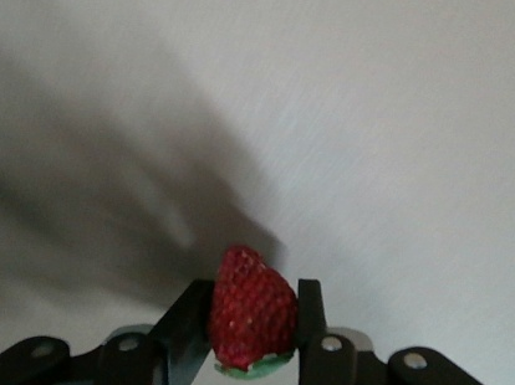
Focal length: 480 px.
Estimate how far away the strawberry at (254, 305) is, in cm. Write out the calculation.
Real size ~ 3.3 cm
Endpoints: (245, 371), (261, 256)
Size in pixels = sqrt((261 - 245)**2 + (371 - 256)**2) = 116 px
Depth = focal length * real size / size in pixels = 480 * 3.3 / 116 = 13.7 cm
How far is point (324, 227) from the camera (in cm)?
16.5
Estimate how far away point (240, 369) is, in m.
0.130
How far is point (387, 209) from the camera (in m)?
0.171
